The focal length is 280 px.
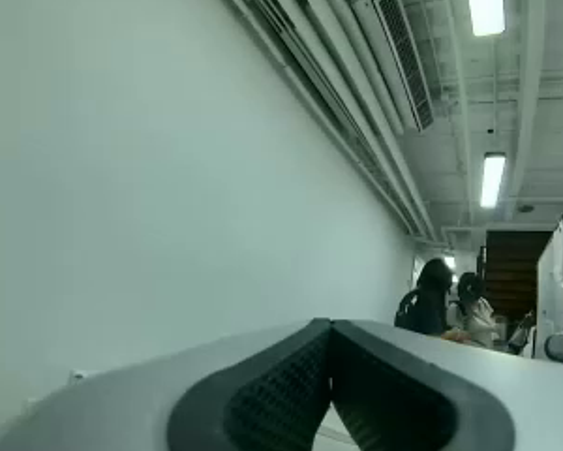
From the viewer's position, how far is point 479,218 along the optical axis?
3261mm

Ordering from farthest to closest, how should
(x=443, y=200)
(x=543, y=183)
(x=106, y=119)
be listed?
(x=443, y=200)
(x=543, y=183)
(x=106, y=119)

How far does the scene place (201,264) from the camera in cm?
138.9

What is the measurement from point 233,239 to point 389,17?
4.911 ft

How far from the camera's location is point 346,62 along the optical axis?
150.9 cm

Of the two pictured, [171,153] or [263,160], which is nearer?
[171,153]

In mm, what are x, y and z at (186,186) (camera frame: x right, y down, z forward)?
(-440, -171, 1292)

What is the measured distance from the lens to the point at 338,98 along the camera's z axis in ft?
6.213

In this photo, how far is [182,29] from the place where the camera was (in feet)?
3.773

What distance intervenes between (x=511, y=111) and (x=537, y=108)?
214mm

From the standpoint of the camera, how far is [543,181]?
7.482ft

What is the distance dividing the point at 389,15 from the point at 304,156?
108.8 cm

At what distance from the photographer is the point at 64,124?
2.833ft

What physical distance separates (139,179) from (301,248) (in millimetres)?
1197

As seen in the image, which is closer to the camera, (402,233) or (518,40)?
(518,40)

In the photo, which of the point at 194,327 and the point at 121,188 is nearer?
the point at 121,188

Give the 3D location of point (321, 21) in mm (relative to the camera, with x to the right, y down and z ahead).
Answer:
(193, -1094, 1280)

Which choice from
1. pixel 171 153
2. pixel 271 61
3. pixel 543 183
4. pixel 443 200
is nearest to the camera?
pixel 171 153

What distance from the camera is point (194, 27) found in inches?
46.81

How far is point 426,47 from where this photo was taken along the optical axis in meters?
1.499

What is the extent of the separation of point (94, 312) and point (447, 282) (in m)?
1.737

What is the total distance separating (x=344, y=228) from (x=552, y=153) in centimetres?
213.8

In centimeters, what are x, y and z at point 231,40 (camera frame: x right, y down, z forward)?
(-30.3, -101.2, 137.7)
